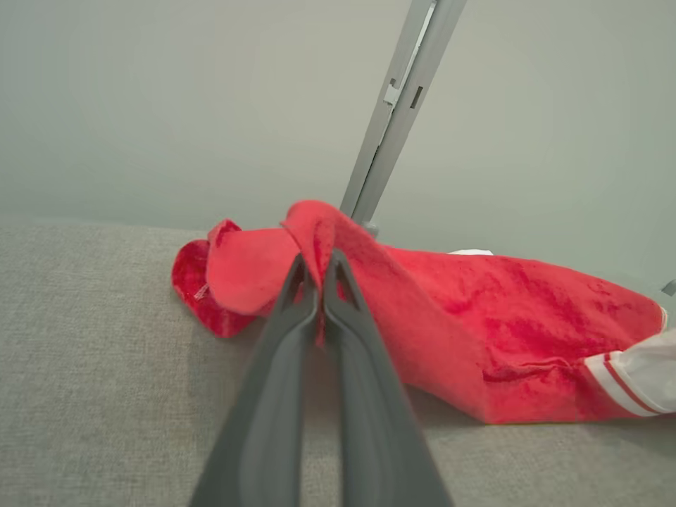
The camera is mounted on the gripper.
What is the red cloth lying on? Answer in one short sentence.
The red cloth is lying on a grey fabric-like surface.
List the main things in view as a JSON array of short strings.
["red and white garment", "gripper fingers", "grey fabric-like surface", "grey metal bar", "pale wall"]
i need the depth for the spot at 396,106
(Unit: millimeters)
558
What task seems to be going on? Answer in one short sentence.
The gripper is picking up or handling a piece of clothing.
